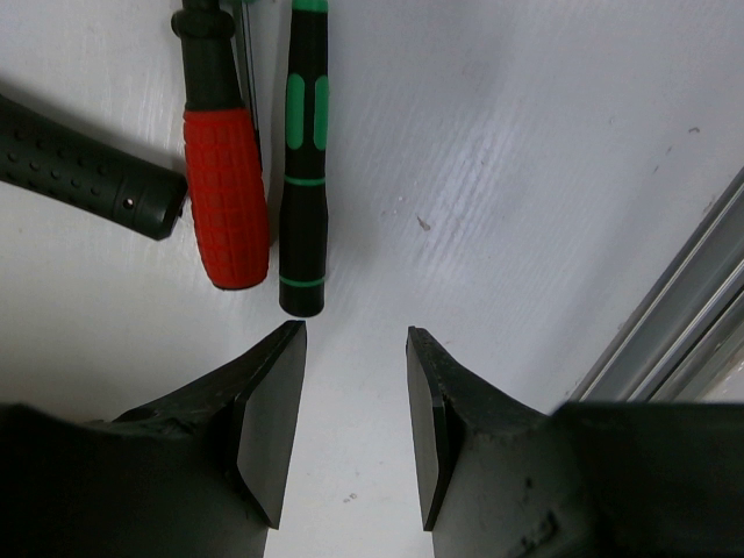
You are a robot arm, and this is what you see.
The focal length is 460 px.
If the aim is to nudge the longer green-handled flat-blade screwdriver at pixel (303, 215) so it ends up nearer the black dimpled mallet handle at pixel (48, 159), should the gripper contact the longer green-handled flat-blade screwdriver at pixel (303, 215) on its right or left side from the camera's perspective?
right
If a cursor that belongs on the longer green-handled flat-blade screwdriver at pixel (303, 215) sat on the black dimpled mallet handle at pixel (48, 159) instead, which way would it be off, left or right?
left
